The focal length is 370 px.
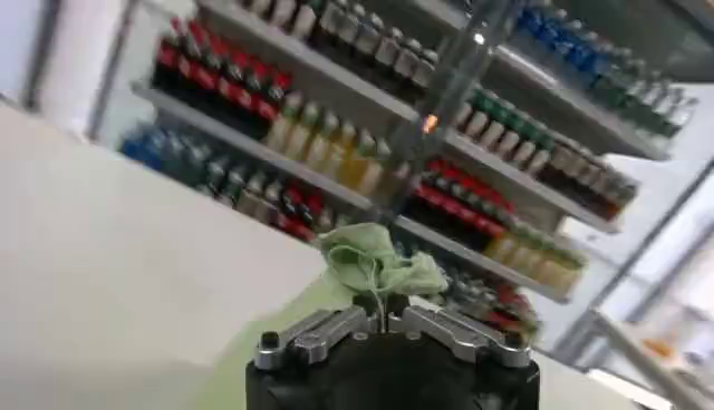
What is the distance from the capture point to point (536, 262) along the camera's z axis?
151.9 centimetres

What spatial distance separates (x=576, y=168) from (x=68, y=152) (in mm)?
1561

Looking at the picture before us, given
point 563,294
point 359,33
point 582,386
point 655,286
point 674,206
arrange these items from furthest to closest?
point 655,286, point 563,294, point 674,206, point 359,33, point 582,386

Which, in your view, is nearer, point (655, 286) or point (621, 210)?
point (621, 210)

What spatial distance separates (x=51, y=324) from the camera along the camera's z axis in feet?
0.957

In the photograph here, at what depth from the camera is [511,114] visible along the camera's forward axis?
1364 mm

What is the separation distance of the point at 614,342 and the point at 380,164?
3.485 ft

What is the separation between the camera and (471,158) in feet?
5.396

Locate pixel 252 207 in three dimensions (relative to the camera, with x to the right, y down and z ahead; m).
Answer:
(-0.383, -0.008, 1.338)

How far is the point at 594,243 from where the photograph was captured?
2.205 m

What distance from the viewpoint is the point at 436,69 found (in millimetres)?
1294

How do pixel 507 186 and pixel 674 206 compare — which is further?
pixel 507 186

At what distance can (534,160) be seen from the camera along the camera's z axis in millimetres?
1411

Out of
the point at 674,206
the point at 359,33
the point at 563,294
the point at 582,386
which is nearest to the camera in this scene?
the point at 582,386

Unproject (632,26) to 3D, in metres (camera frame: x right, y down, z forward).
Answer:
(1.053, -0.707, 1.405)

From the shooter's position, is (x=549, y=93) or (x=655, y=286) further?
(x=655, y=286)

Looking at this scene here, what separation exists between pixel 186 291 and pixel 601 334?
1.525m

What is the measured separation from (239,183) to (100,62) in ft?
3.417

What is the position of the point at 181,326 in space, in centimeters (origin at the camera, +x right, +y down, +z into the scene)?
(-17.1, 11.4, 35.5)

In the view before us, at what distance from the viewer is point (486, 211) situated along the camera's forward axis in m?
1.453

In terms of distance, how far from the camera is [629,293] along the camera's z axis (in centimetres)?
240.0

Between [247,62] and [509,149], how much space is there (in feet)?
3.293

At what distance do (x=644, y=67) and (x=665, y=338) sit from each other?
1.001 m
